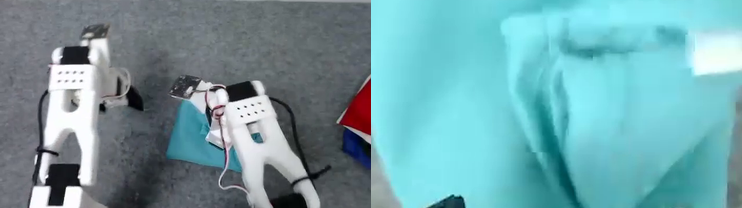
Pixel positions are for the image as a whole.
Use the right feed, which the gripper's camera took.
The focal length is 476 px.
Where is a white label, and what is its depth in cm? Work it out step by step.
Pixel: (718, 52)
Edges: (718, 32), (719, 74)
Apparent size = √((719 - 718)² + (74 - 32)²) = 42 px
Physical size ≈ 1.4 cm
Distance from the camera = focal length × physical size / apparent size = 476 × 1.4 / 42 = 15.9 cm
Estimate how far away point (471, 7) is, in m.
0.16
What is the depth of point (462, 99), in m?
0.17
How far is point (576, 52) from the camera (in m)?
0.15
